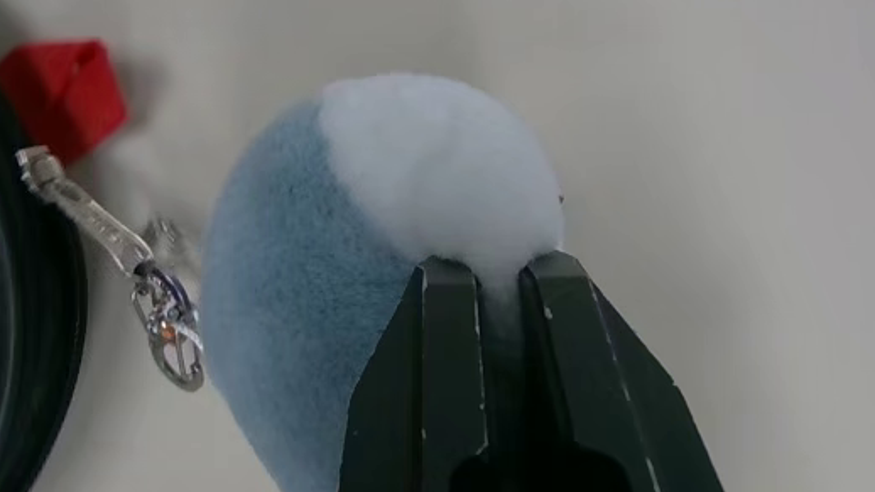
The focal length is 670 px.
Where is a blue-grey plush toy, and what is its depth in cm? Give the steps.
Position in the image: (396, 171)
Opposite edges: (233, 409), (485, 95)
Apparent size = √((485 - 233)² + (409 - 95)²) = 403 px
Physical size ≈ 6.4 cm
Distance = focal length · physical size / apparent size = 670 · 6.4 / 403 = 10.6 cm
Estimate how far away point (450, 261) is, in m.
0.090
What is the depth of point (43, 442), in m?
0.148
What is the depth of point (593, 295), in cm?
8.0
